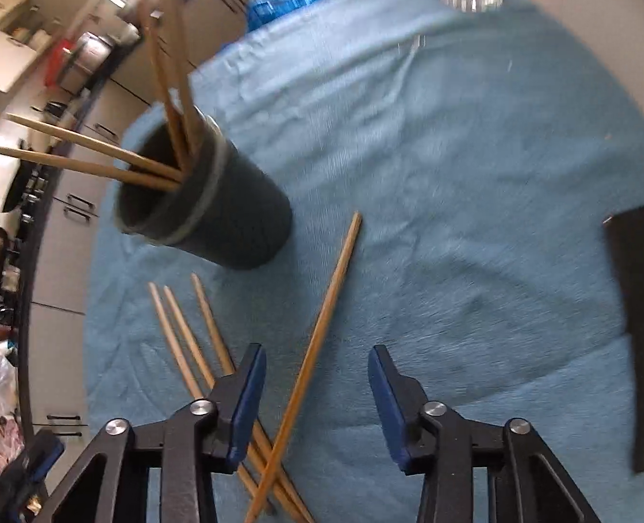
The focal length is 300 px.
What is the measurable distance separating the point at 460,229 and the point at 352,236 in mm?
68

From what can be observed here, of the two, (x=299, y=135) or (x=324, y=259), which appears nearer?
(x=324, y=259)

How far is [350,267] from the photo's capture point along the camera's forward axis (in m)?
0.183

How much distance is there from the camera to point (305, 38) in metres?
0.287

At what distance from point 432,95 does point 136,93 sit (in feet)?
5.290

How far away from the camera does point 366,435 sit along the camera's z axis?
0.486 feet

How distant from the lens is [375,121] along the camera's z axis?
0.207 m

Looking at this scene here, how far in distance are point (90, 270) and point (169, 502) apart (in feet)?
1.528

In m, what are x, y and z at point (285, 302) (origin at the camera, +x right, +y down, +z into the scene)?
(-0.024, 0.027, 0.196)

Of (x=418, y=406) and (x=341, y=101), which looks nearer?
(x=418, y=406)

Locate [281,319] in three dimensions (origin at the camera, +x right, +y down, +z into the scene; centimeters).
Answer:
(-2.7, 3.9, 19.3)

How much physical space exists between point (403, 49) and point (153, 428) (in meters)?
0.317

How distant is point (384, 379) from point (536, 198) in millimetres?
144

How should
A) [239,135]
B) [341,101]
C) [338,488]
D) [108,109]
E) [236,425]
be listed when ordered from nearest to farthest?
[236,425] < [338,488] < [341,101] < [239,135] < [108,109]

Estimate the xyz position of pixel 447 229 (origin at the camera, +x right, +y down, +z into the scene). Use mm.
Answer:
(74, -19, 163)

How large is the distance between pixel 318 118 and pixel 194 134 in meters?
0.134

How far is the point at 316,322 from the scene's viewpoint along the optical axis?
183 mm

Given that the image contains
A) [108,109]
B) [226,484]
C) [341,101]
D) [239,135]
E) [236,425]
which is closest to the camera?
[236,425]

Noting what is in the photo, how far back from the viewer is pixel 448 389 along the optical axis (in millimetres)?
138

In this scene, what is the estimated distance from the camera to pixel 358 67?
23.1 centimetres

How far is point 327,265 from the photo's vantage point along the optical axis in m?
0.191

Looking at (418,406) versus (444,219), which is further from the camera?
(444,219)

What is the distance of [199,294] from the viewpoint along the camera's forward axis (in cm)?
22.9
